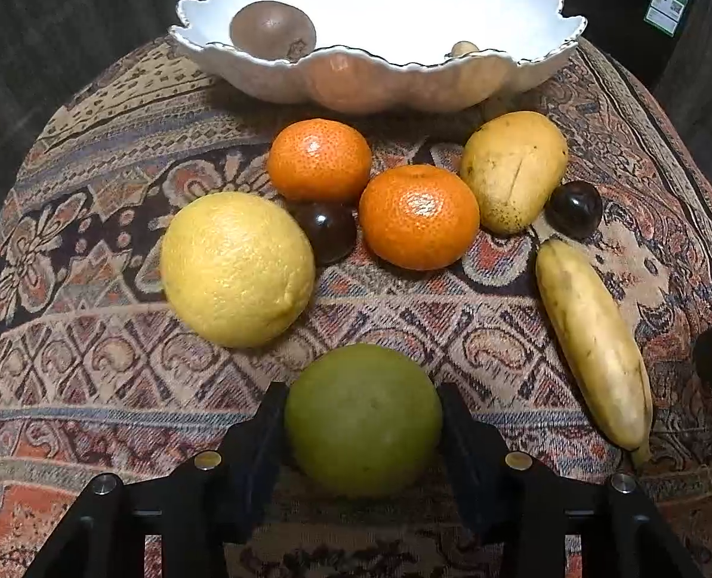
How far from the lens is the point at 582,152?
187 millimetres

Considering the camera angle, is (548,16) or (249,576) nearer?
(249,576)

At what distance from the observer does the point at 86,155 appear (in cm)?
21.1

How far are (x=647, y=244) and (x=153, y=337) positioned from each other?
0.831 ft

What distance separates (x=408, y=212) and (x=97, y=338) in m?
0.153

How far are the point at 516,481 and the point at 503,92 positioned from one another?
7.49 inches

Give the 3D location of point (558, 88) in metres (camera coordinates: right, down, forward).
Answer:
(0.155, -0.157, 0.222)

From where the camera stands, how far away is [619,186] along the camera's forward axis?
0.560 ft

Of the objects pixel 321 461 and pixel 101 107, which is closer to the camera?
pixel 321 461

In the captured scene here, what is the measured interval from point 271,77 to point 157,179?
0.093 metres

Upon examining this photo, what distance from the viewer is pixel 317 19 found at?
0.850 ft

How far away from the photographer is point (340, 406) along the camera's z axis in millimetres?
90

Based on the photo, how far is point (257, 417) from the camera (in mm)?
94

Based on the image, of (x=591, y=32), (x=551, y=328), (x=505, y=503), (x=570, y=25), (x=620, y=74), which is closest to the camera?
(x=505, y=503)

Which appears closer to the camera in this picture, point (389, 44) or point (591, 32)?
point (389, 44)

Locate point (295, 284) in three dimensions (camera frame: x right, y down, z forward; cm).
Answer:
(-2.0, -0.1, 11.9)

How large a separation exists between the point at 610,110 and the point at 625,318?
18.6 cm

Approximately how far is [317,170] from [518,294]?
0.327 ft

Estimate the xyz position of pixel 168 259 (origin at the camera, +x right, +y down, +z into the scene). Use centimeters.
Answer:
(-6.4, -1.0, 11.4)

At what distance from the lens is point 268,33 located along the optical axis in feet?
0.622

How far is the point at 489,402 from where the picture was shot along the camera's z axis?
12.7cm

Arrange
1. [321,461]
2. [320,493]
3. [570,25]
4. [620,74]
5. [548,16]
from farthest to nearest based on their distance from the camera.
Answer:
[620,74], [548,16], [570,25], [320,493], [321,461]

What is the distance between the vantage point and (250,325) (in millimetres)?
114
